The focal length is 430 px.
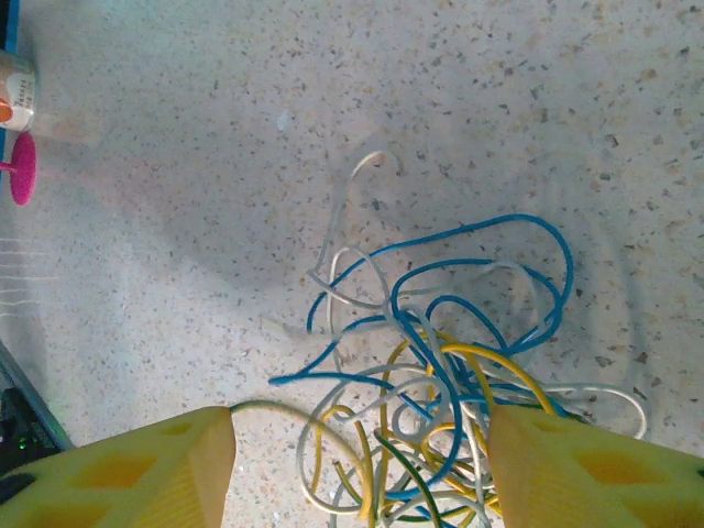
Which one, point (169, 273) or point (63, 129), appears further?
point (63, 129)

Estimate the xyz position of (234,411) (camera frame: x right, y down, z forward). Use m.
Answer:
(-0.063, 0.076, 0.227)

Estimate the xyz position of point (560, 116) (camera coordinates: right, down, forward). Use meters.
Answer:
(0.065, -0.048, 0.134)

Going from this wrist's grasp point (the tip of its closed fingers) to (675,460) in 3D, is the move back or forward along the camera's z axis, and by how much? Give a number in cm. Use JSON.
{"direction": "back", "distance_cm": 2.7}

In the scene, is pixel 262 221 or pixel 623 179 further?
pixel 262 221

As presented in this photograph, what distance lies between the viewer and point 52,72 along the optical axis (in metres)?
0.40

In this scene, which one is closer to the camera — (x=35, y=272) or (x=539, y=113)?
(x=539, y=113)

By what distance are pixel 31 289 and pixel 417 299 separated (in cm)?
43.1

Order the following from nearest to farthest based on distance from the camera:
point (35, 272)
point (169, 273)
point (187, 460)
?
point (187, 460) < point (169, 273) < point (35, 272)

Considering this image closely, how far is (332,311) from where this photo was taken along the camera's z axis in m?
0.19

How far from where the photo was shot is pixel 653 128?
119mm

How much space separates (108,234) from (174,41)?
5.81 inches

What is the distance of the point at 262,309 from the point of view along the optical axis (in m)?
0.22

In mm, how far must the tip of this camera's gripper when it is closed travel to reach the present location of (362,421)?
91

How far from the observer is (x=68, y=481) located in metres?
0.06

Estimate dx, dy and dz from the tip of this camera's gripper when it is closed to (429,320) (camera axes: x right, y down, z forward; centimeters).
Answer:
(2.7, -1.5, 6.6)

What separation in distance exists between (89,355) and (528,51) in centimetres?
36.0

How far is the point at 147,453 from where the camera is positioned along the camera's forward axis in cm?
7.1

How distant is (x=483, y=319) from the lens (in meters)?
0.15

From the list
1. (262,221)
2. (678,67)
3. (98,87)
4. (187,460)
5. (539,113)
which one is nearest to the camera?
(187,460)

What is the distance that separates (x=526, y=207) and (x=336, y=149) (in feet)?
0.28

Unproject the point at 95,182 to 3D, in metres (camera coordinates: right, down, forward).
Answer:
(-0.205, -0.069, 0.338)

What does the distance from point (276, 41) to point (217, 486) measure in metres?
0.20

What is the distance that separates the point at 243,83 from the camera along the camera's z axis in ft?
0.75

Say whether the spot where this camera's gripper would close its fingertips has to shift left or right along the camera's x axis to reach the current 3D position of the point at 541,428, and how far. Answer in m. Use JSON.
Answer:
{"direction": "right", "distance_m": 0.033}

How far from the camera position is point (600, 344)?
127mm

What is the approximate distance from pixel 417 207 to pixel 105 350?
0.28 metres
